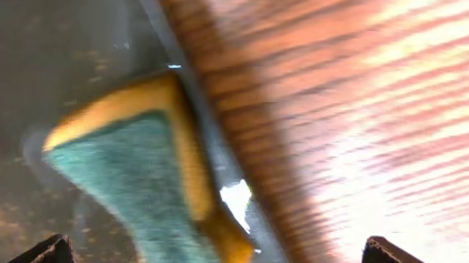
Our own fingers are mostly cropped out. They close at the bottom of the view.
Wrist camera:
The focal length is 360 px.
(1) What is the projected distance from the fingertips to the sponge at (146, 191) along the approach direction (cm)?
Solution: About 4 cm
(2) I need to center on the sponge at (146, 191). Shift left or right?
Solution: Left
